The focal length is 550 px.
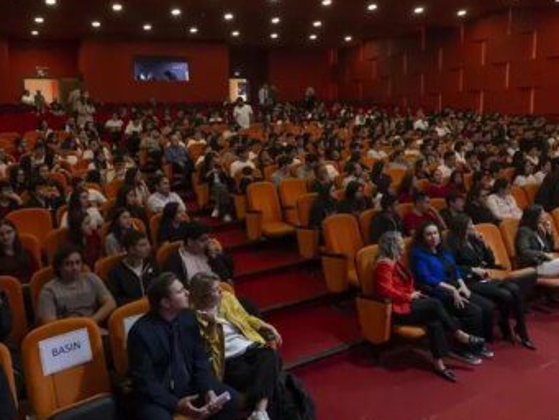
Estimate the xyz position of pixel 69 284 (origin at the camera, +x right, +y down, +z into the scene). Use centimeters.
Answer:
(-130, 46, 341)

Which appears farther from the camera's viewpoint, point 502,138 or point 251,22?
point 251,22

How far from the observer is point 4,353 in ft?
8.56

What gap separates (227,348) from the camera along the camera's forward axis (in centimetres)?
329

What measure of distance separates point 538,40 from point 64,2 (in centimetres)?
1283

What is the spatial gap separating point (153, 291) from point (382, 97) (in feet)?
67.1

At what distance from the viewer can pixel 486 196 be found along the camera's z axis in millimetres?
6142

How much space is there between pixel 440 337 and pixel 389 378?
471 millimetres

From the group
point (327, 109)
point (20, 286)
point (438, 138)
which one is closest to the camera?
point (20, 286)

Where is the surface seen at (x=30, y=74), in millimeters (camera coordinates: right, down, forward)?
(-9127, -4966, 19690)

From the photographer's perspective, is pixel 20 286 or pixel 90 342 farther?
pixel 20 286

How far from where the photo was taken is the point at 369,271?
4324 millimetres

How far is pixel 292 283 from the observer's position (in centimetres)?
539

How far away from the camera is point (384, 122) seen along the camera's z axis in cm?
1499

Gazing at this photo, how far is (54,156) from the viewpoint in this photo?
8.17 meters

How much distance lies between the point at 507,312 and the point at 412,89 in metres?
17.0

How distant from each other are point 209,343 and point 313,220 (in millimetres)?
2762

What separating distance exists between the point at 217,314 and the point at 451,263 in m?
2.17

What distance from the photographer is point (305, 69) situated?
25278 mm

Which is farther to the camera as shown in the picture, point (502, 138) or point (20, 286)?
point (502, 138)

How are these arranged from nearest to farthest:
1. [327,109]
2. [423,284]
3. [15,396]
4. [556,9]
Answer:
[15,396], [423,284], [556,9], [327,109]

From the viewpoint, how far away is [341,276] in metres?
4.89

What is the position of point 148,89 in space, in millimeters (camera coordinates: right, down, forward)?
(-4929, -4540, 20348)
